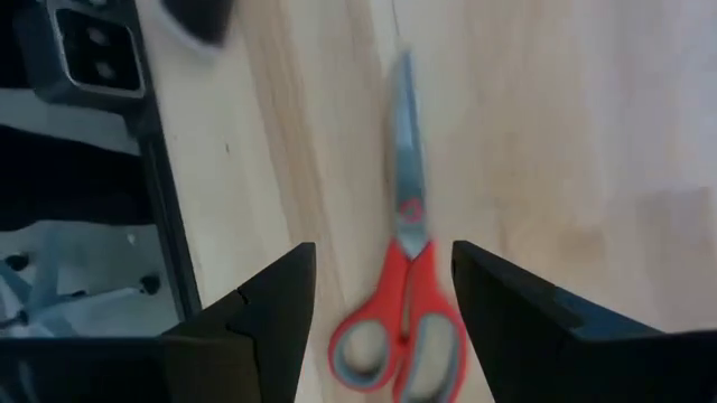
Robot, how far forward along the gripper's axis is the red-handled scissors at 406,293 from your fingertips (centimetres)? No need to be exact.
7
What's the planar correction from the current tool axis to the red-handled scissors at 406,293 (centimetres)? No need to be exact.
2 to the right, 6 down
